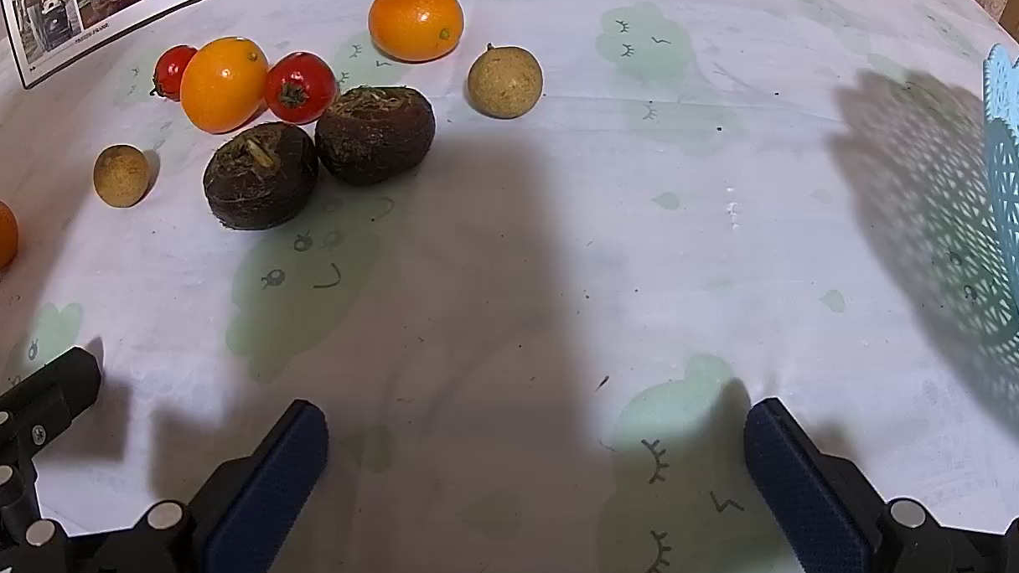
[request] If the image were rotated 90 degrees clockwise, would the yellow-orange tomato at pixel <225, 74> be below or above the small tan fruit at pixel <504, 82>?
[reply] Above
[request] Want the yellow-orange tomato at pixel <225, 74> closer to the image centre? Push it from which side, left or right?
[reply] Left
